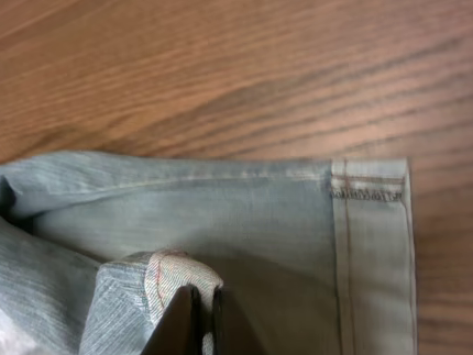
TCP advance needed to reach the denim near x=21, y=275 - 0.109 m
the denim near x=21, y=275 offset left or right of the gripper - left 0.118 m
